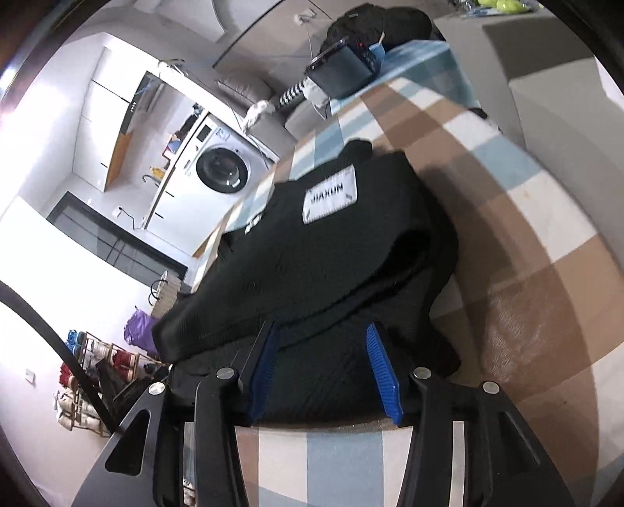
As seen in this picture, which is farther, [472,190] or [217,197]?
[217,197]

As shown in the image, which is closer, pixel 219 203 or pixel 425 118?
pixel 425 118

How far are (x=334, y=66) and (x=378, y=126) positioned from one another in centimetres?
67.2

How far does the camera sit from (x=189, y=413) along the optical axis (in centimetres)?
6.2

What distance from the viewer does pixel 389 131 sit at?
11.16 inches

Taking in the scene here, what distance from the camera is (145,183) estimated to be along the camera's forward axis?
8.448ft

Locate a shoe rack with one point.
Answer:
[124, 359]

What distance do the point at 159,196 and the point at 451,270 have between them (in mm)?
3071

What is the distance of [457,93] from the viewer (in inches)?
24.48

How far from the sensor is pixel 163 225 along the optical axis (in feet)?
8.671

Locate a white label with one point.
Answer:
[330, 195]

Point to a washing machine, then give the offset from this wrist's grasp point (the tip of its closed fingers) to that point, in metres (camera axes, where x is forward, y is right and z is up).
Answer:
(222, 170), offset (1.899, -0.949, 0.964)

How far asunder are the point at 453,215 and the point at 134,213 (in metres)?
3.711

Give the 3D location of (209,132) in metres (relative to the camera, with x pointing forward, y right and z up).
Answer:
(1.713, -1.001, 1.199)

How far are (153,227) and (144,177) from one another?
2.521 feet

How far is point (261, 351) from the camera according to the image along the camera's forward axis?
9.3 cm

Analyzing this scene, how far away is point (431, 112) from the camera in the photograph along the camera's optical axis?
0.771 ft

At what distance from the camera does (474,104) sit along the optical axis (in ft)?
2.091

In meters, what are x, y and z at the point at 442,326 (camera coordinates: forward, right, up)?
(0.133, 0.078, -0.039)

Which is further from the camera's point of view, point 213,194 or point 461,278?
point 213,194
